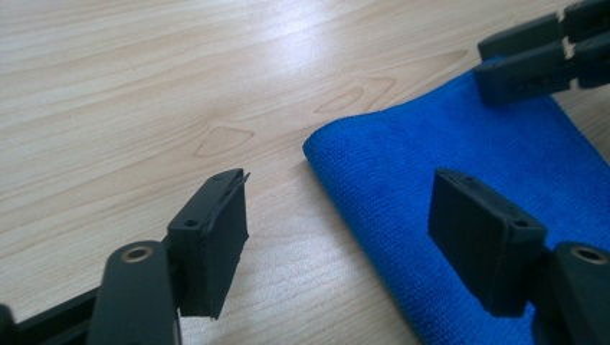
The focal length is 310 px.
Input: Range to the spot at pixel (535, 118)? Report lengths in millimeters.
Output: Looks like 183 millimeters.
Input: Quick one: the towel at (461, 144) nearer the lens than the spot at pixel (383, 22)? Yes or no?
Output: Yes.
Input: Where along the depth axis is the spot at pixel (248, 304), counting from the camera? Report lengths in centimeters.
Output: Roughly 12.2 centimeters.
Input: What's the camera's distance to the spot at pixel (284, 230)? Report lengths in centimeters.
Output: Roughly 13.8 centimeters from the viewpoint.
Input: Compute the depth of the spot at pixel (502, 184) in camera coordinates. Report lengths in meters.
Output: I'd say 0.162 meters.
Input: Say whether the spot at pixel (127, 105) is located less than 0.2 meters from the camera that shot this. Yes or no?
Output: Yes.
